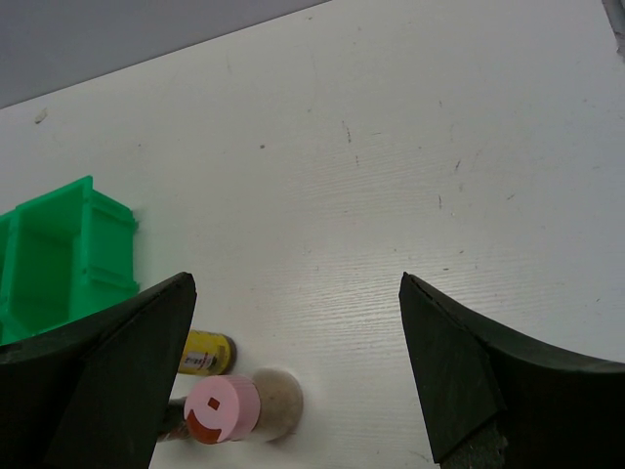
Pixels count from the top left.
How far from the camera would you say the spot at pixel (132,195) is?
A. 33.3cm B. 53.0cm
B.
Is it more than 20cm from the camera to the spot at pixel (175,425)?
A. No B. Yes
B.
What's the depth of the spot at pixel (312,262) in this frame?
A. 68.2cm B. 40.6cm
B.
Taking 30cm as the threshold, is the spot at pixel (99,167) beyond it from the camera?
A. Yes B. No
A.
